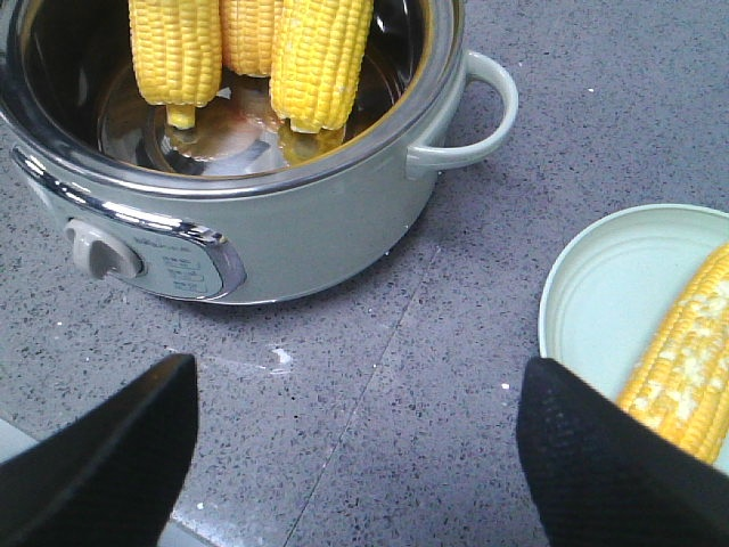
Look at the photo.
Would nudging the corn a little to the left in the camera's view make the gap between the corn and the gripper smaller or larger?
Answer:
larger
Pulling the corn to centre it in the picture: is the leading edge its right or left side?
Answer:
right
